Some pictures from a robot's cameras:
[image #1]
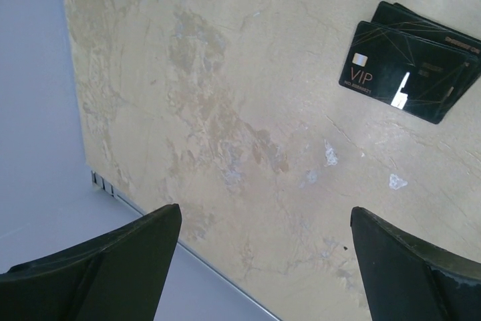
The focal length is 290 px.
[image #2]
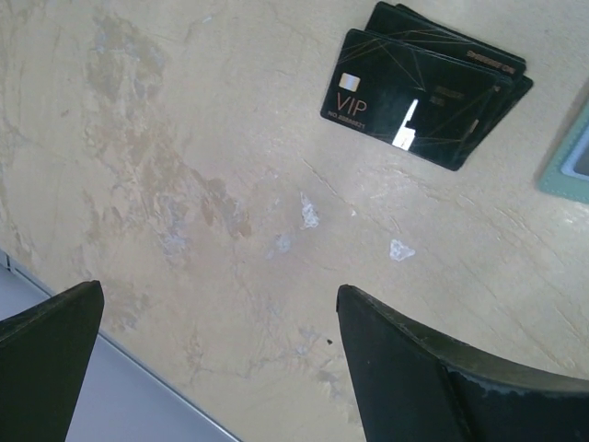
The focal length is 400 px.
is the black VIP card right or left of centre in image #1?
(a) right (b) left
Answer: a
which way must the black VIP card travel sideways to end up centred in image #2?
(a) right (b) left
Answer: b
